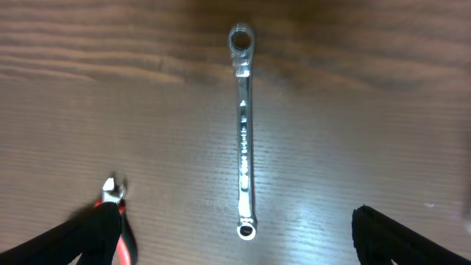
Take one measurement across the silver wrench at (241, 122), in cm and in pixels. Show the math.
Actual size ~ 16.9 cm
Edge pixels: (241, 23), (243, 239)
Apparent size = sqrt((243 - 241)**2 + (239 - 23)**2) = 216 px
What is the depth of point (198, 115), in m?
0.184
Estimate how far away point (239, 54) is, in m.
0.167
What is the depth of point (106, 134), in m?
0.200
